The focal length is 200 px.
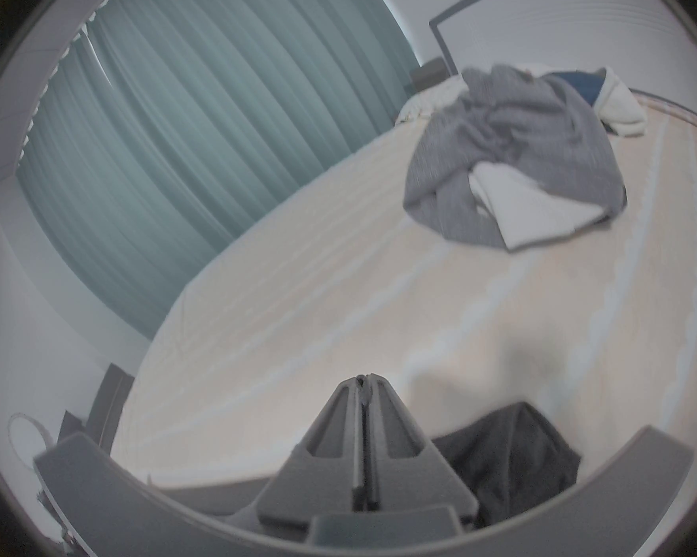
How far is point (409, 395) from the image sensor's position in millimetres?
124

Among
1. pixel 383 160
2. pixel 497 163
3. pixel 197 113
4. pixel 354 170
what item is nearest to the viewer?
pixel 497 163

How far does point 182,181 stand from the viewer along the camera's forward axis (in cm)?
100.9

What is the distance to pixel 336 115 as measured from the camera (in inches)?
39.71

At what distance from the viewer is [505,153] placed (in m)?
0.14

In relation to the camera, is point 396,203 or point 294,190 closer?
point 396,203

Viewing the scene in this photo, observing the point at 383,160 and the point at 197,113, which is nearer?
the point at 383,160

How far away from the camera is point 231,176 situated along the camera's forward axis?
1.08 meters

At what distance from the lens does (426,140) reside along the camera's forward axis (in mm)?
199

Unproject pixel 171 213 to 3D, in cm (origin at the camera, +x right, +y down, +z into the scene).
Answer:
(-121.0, -42.8, 109.7)

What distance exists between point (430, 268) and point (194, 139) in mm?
1468

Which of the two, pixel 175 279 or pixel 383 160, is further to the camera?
pixel 175 279

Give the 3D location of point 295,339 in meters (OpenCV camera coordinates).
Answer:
(-0.060, 0.070, 0.225)

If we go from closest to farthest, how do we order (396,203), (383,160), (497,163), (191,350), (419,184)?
1. (497,163)
2. (419,184)
3. (396,203)
4. (191,350)
5. (383,160)

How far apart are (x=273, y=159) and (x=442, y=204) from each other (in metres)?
1.23

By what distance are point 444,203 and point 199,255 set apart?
164.3cm

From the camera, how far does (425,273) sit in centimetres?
18.7

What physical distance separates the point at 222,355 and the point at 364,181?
46.8 centimetres

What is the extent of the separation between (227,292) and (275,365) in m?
0.36

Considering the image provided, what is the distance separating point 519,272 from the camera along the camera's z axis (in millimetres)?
132

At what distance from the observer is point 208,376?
275 mm

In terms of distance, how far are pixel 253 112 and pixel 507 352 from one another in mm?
1426

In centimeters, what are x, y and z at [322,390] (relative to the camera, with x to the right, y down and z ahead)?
(-2.3, 9.6, 16.3)
